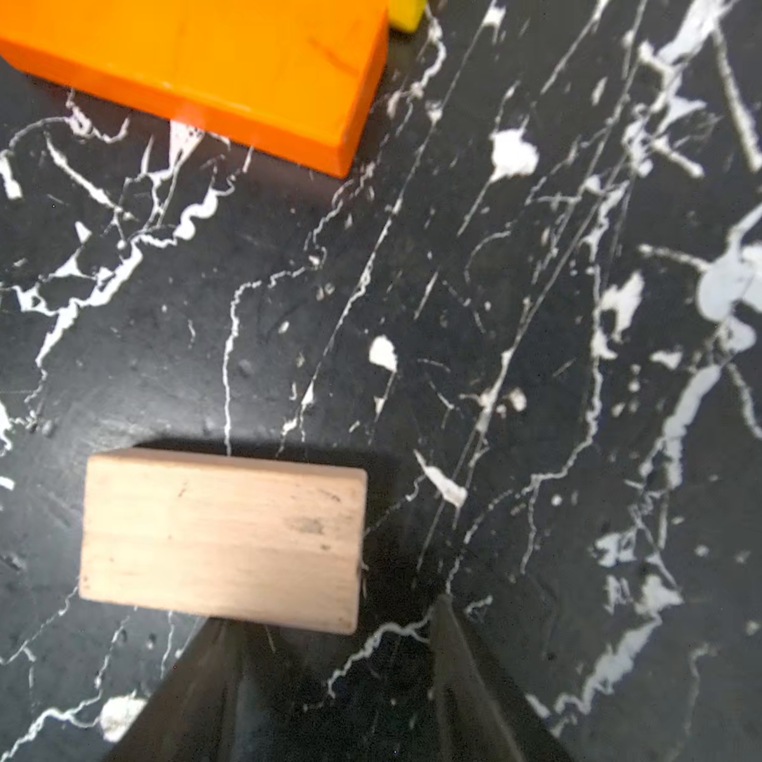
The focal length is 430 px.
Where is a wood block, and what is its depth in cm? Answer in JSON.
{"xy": [214, 535], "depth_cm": 8.0}
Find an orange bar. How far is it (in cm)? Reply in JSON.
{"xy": [265, 72], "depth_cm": 8.8}
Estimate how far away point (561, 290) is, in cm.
9.6
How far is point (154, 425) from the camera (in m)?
0.104
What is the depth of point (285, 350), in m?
0.101
